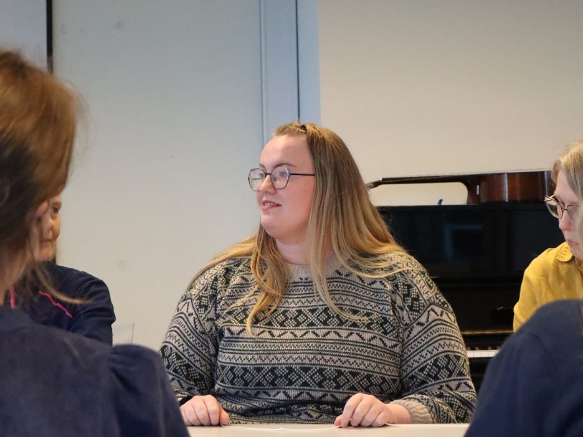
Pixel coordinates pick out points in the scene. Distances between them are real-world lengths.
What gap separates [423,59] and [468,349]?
1.14 m

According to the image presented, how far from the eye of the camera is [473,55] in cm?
357

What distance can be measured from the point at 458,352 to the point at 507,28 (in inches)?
69.4

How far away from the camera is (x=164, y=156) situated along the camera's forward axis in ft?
13.8

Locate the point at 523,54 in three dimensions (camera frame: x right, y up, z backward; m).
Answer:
(0.91, 0.64, -3.59)

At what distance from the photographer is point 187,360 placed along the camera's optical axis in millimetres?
2337

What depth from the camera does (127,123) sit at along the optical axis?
4.19 meters

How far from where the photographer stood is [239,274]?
2445mm

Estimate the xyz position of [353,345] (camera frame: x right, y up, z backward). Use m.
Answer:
(0.16, -0.32, -2.27)

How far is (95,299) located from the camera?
86.1 inches

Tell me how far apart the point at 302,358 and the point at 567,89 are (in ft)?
6.28

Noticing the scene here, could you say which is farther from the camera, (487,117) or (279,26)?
(279,26)

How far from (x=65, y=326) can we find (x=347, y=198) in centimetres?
83

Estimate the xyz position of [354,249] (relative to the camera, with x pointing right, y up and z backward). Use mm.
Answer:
(170, -85, -2457)

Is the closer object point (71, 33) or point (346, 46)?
point (346, 46)

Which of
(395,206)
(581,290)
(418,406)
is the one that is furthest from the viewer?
(395,206)

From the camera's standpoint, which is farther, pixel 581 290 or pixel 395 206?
pixel 395 206

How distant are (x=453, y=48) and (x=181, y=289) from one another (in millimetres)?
1637

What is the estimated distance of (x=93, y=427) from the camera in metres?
0.93

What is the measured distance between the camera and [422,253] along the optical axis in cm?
328

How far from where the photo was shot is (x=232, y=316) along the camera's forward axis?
92.4 inches

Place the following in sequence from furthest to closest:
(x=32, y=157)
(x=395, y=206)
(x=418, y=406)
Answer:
(x=395, y=206), (x=418, y=406), (x=32, y=157)

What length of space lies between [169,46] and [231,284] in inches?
81.5
